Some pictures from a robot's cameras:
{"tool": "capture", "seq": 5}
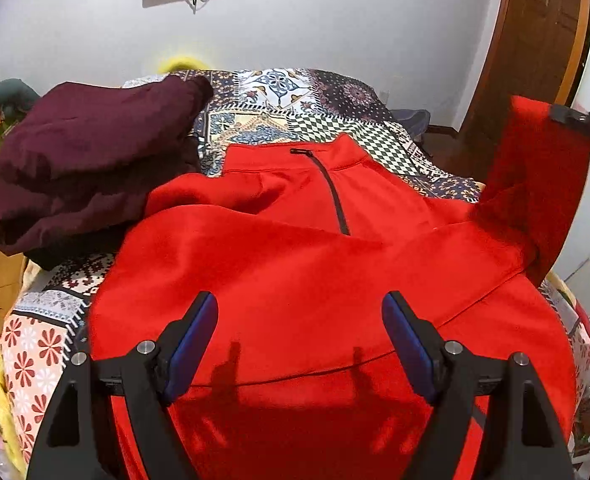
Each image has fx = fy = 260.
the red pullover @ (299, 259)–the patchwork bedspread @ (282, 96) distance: 438 millimeters
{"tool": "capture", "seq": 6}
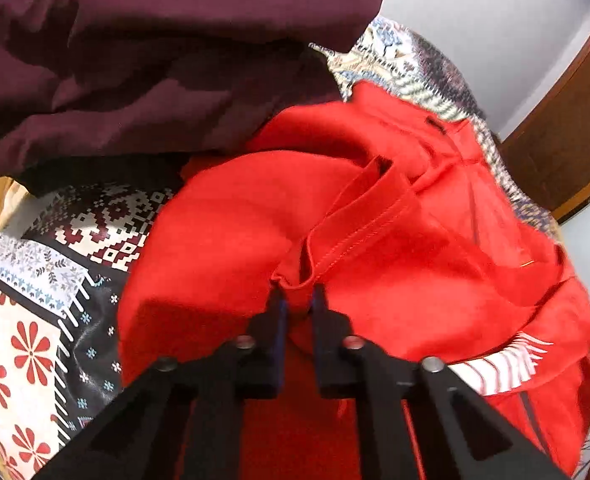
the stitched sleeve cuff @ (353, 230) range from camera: 113 millimeters
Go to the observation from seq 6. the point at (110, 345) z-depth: 108 millimeters
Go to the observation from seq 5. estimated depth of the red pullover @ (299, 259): 237 millimeters
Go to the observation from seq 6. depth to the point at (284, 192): 123 millimeters
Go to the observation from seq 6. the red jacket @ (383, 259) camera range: 125 millimeters
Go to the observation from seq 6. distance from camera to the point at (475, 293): 149 millimeters
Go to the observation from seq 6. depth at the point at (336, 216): 110 millimeters
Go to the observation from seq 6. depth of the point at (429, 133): 213 millimeters
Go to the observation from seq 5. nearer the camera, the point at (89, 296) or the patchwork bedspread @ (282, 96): The point at (89, 296)
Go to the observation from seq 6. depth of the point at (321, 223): 111 millimeters
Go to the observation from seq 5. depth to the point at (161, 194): 217 millimeters
